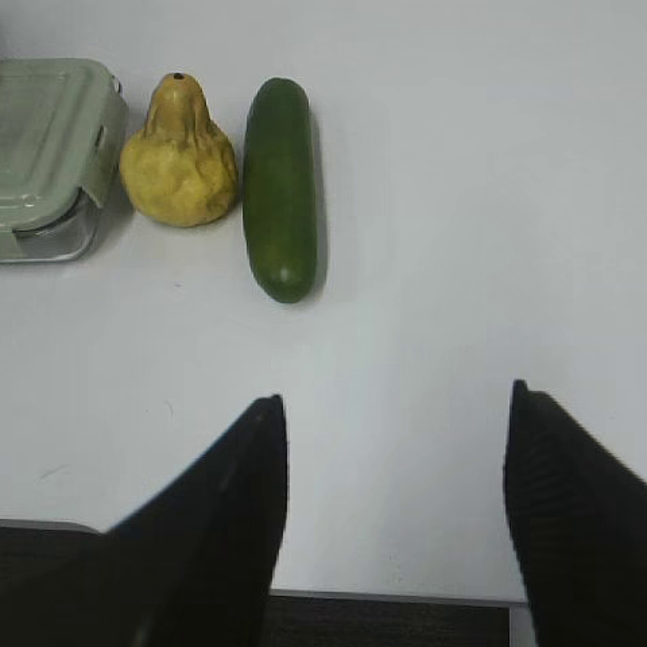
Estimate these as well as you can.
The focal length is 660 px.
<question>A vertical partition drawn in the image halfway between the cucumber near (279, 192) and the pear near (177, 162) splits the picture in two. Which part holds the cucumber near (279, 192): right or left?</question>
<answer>right</answer>
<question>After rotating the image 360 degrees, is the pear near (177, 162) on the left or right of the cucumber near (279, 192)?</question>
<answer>left</answer>
